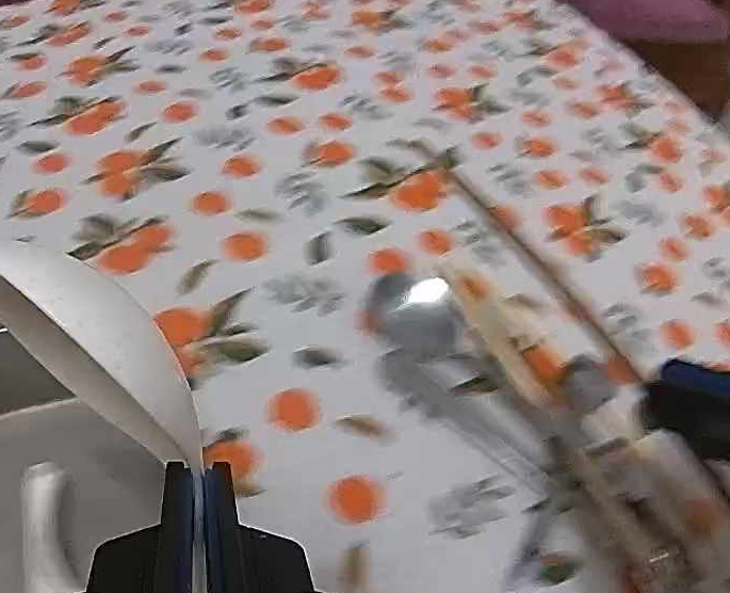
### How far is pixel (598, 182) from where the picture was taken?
Close to 44.0 cm.

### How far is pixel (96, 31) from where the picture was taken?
Close to 49.5 cm.

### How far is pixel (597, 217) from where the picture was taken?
Close to 41.3 cm.

